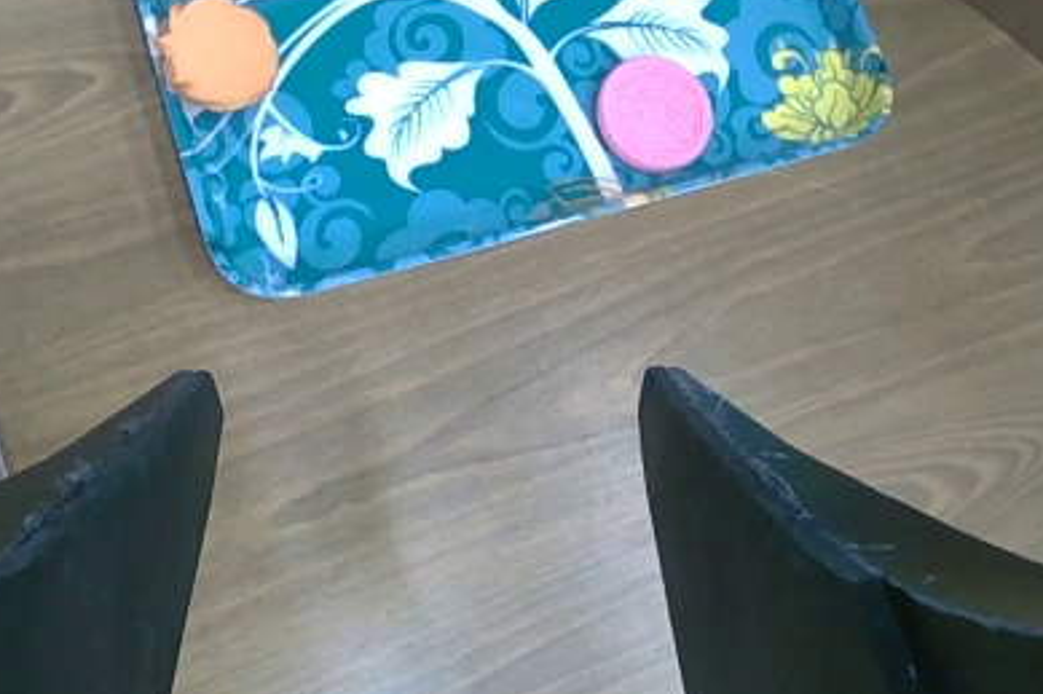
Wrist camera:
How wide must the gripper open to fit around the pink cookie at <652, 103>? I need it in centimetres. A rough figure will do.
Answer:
4
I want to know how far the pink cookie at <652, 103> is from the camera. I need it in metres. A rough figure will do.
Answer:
0.38
